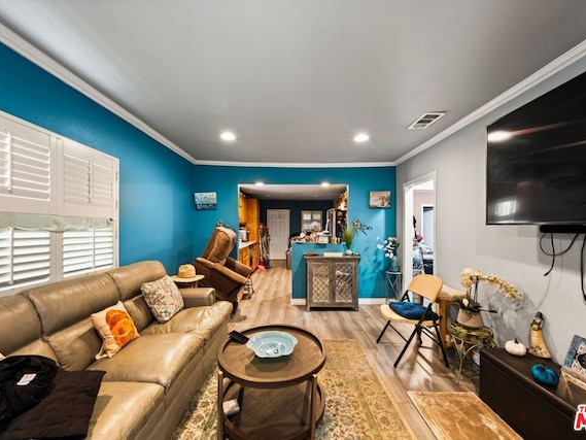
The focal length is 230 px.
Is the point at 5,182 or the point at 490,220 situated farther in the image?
the point at 490,220

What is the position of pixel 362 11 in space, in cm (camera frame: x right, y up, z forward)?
(38, 113, 127)

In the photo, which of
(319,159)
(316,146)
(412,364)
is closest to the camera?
(412,364)

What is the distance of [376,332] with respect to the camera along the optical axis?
3158mm

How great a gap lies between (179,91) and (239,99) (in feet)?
1.65

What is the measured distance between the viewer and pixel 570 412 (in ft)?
4.19

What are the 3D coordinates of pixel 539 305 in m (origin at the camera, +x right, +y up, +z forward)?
(1.93, -0.67, 1.83)

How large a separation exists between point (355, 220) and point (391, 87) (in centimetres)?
271

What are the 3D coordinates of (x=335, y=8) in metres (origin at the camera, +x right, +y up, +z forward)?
(0.23, 1.13, 1.25)

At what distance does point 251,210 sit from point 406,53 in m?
6.18

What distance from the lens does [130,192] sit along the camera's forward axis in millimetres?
2662

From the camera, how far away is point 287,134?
301 centimetres

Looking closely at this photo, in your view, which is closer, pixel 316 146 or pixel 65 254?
pixel 65 254

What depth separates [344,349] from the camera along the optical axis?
8.75 ft

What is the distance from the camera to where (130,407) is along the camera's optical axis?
1.21 meters

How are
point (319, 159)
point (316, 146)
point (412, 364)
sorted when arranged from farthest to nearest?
point (319, 159), point (316, 146), point (412, 364)

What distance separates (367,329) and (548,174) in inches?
102

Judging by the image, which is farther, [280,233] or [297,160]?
[280,233]

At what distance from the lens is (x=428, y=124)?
2683mm

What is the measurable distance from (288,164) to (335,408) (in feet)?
12.0

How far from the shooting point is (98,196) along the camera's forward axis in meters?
2.21

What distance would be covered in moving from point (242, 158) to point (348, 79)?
2.57 m

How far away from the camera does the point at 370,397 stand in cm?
194
